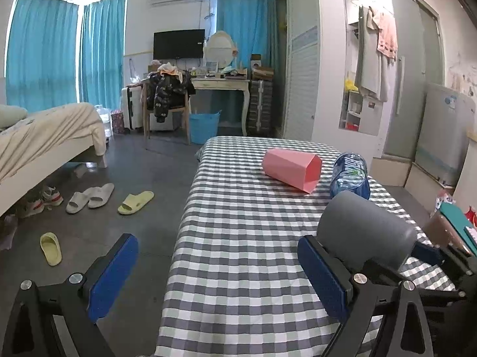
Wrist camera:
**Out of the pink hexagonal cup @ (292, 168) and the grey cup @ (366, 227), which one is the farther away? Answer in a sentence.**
As for the pink hexagonal cup @ (292, 168) and the grey cup @ (366, 227), the farther away is the pink hexagonal cup.

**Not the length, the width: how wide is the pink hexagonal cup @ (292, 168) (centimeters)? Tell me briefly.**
Measured across, the pink hexagonal cup @ (292, 168) comes to 5.8 centimeters.

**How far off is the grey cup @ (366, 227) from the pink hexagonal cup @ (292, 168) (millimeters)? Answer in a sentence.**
A straight line from the pink hexagonal cup @ (292, 168) to the grey cup @ (366, 227) would be 174 millimeters long.

